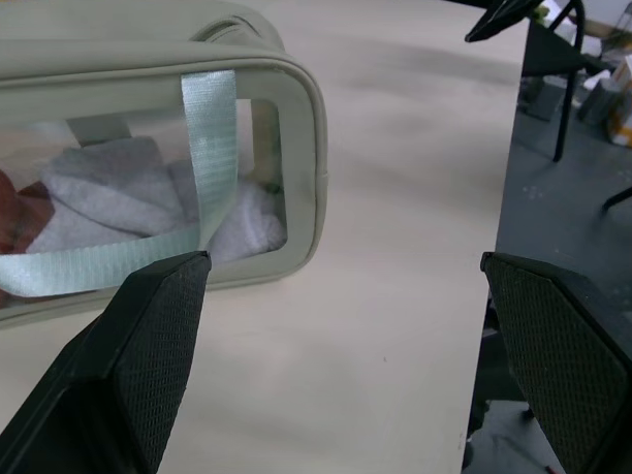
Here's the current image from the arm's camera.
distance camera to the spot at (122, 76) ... 6.7 in
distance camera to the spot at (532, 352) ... 3.2 in
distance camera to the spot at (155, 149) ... 10.0 in
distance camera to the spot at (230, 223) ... 10.0 in
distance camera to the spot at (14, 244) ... 8.3 in
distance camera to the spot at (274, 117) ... 8.2 in
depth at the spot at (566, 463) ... 2.7 in
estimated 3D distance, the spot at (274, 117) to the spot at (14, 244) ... 6.0 in
